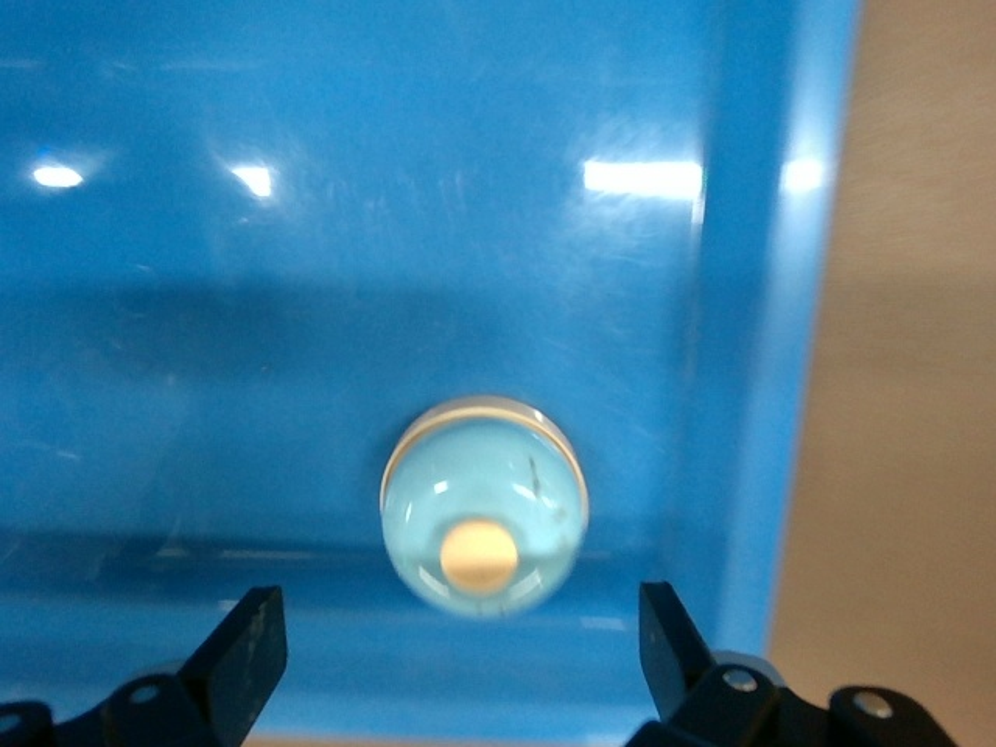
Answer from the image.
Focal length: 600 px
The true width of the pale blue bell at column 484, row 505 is 6.2 centimeters.
